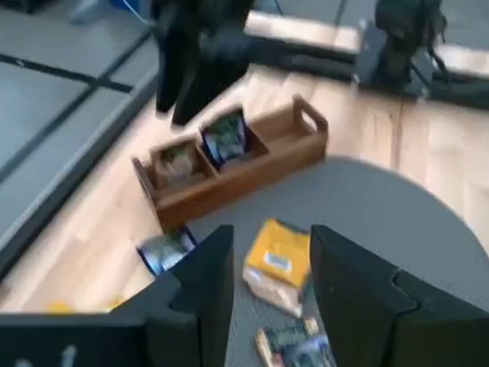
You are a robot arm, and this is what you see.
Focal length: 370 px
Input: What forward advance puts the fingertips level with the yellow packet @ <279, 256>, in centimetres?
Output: approximately 25.6 centimetres
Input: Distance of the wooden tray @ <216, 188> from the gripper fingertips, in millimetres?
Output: approximately 327 millimetres
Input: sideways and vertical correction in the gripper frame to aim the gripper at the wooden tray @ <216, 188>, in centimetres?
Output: 4.0 centimetres to the left / 10.2 centimetres down
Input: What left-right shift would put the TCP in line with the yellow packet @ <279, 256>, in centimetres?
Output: 3.1 centimetres to the right
